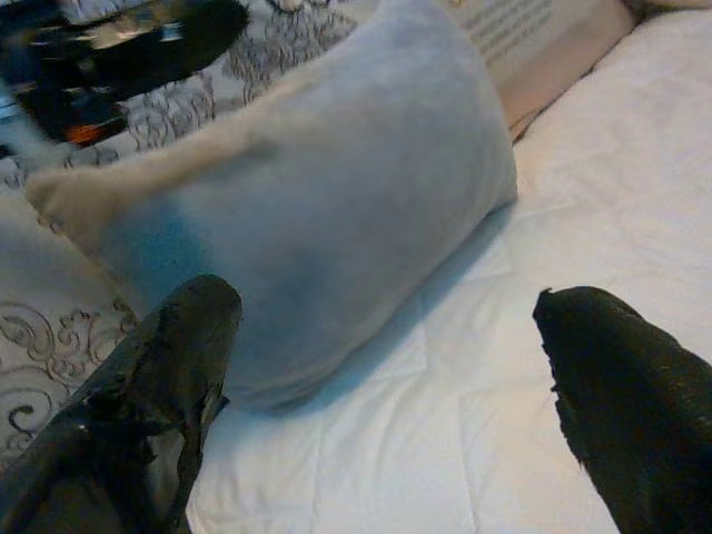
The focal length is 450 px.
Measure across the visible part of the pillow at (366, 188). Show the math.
Real size ≈ 36.8 cm
Endpoints: (135, 306), (504, 118)
Size in the image = √((504 − 135)² + (306 − 118)²) = 414 px
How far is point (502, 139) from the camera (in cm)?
44.4
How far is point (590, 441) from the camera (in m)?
0.082
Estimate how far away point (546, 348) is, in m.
0.099
